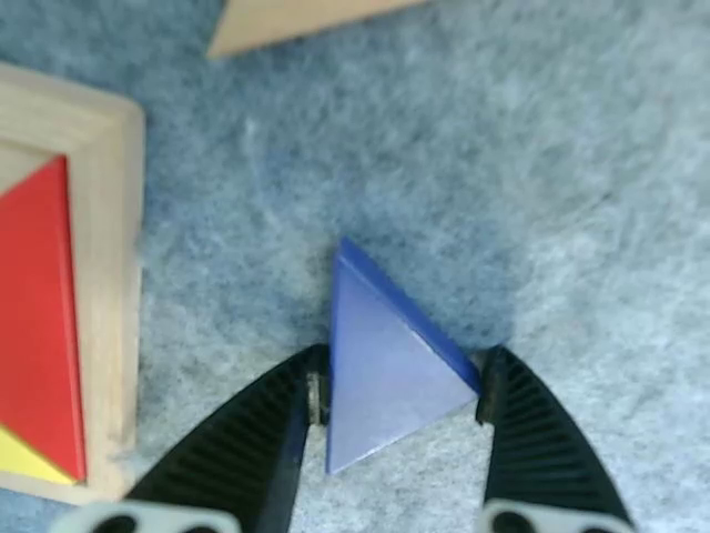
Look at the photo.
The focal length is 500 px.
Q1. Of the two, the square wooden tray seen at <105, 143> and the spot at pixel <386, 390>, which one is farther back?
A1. I'd go with the spot at pixel <386, 390>.

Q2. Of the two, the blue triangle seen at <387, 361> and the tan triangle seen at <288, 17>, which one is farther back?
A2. I'd go with the blue triangle.

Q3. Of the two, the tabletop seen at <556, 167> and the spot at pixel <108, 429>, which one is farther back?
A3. I'd go with the spot at pixel <108, 429>.

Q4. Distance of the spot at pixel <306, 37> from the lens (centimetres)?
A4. 8.2 cm from the camera.

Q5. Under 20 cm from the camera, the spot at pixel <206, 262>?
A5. Yes

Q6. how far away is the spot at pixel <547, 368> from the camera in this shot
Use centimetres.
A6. About 11.5 cm.

